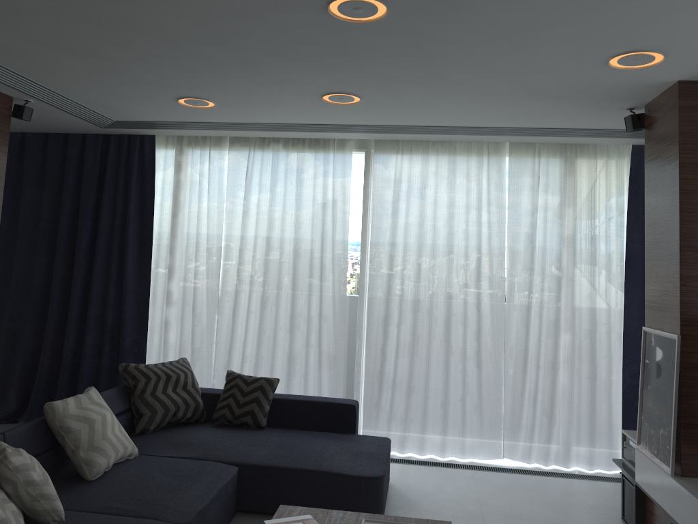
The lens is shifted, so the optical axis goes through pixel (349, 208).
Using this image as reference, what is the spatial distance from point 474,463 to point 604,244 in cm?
201

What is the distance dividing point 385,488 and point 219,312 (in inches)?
86.4

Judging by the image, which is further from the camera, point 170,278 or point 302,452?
point 170,278

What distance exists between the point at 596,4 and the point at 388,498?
3164 mm

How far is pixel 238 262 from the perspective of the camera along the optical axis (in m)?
5.14

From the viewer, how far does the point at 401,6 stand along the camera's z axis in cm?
249

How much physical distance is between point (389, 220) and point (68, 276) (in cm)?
289

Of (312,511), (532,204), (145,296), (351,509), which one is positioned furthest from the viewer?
(145,296)

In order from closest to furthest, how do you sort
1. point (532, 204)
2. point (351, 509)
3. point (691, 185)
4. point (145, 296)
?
point (691, 185) < point (351, 509) < point (532, 204) < point (145, 296)

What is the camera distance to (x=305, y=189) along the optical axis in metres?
5.22

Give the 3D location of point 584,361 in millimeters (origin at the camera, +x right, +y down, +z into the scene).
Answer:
(1855, 1205, 4744)

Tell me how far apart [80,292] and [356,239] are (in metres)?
2.45

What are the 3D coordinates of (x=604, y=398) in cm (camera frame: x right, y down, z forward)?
(199, 148, 469)

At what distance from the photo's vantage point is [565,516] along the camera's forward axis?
3744 mm

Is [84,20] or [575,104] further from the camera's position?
[575,104]

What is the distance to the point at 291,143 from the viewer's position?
17.3ft

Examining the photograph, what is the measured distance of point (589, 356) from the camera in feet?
15.4

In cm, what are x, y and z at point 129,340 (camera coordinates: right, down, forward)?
(-189, 114, 516)

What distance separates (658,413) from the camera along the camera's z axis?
326cm

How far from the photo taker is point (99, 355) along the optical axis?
17.1ft

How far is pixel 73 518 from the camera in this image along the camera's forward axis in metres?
2.67

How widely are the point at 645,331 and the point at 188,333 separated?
3.57 meters

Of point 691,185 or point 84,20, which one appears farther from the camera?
point 691,185
